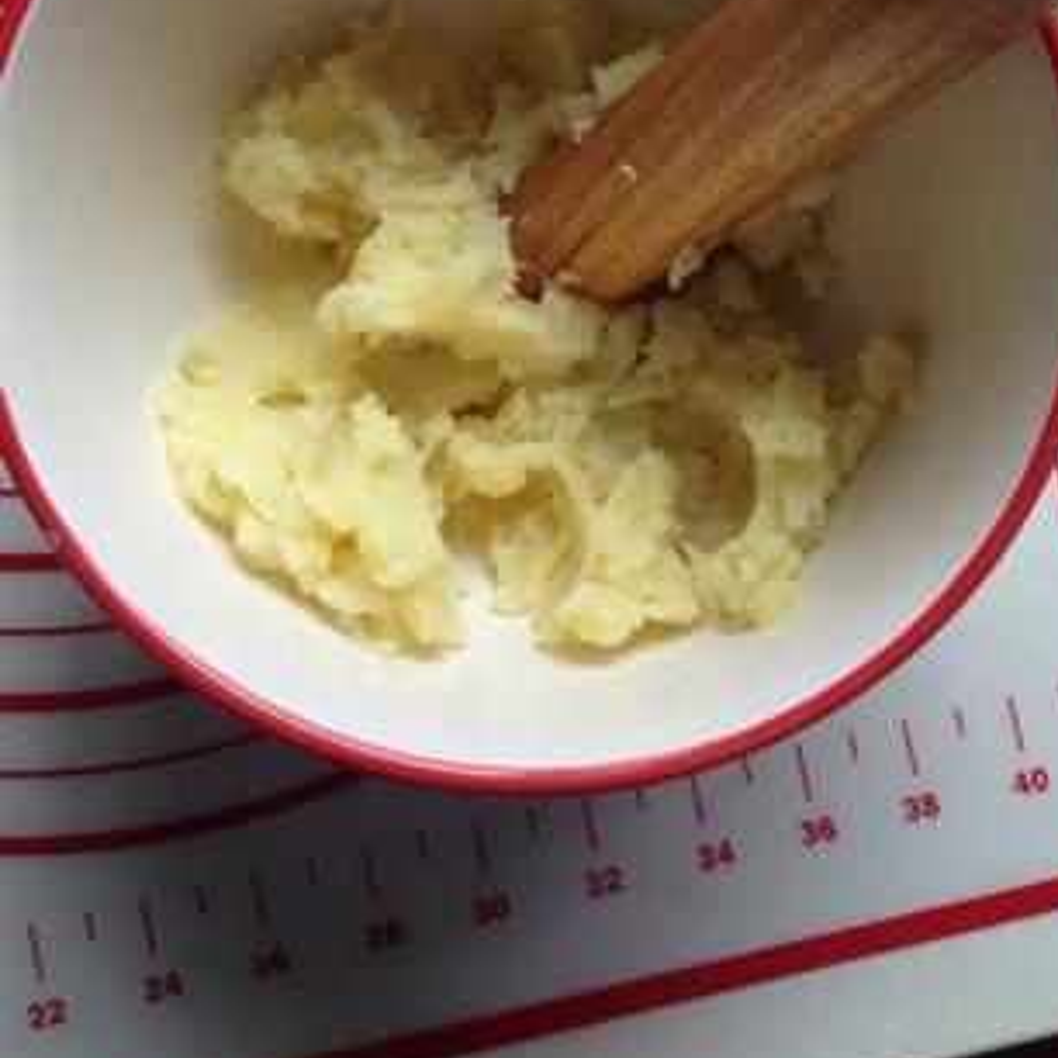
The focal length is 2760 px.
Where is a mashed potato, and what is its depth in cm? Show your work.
Position in the image: (489, 375)
Opposite edges: (219, 160), (800, 561)
Span in pixels = √((800 - 219)² + (561 - 160)²) = 706 px
Actual span ≈ 11.9 cm
Depth = focal length · actual span / span in pixels = 2760 · 11.9 / 706 = 46.5 cm
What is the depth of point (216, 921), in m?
0.492
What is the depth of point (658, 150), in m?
0.436
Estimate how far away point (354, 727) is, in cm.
41.6
